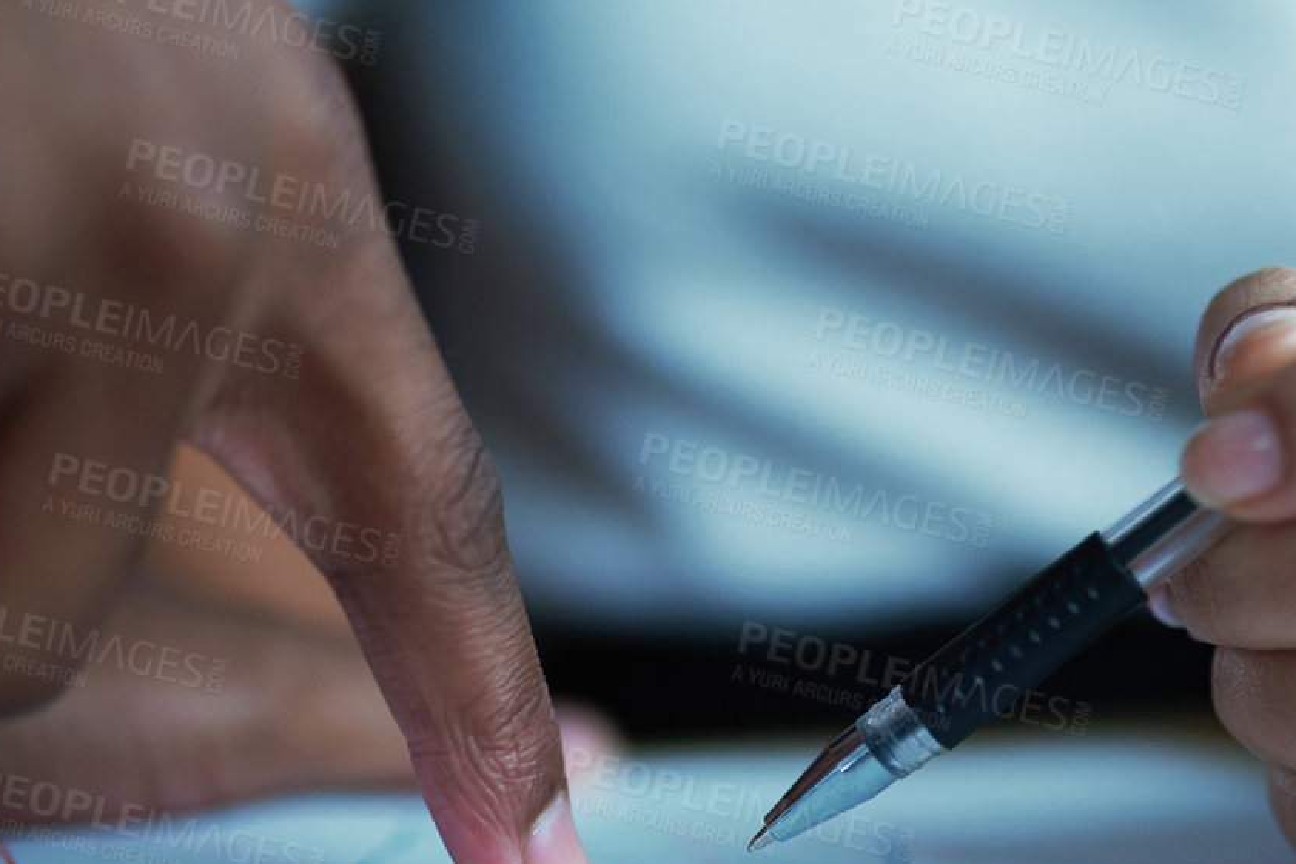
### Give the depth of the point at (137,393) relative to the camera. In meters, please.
Approximately 0.202m.

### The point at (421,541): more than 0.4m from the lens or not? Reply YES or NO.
NO.

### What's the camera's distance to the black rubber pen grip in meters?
Approximately 0.206m.

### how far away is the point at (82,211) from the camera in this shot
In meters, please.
Approximately 0.200m.

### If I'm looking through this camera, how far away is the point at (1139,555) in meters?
Approximately 0.206m.

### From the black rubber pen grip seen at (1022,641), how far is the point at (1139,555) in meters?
Approximately 0.014m.

